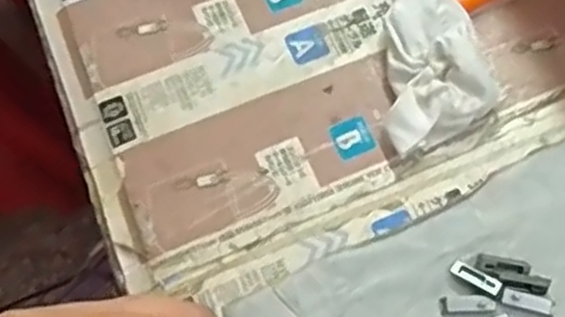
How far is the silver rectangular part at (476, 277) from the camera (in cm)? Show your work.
Opposite edges: (451, 266), (502, 293)
Actual size ≈ 2.7 cm
Size in the image = √((502 - 451)² + (293 - 266)²) = 58 px
Focal length ≈ 730 px
Distance = focal length · actual size / size in the image = 730 · 2.7 / 58 = 34.0 cm
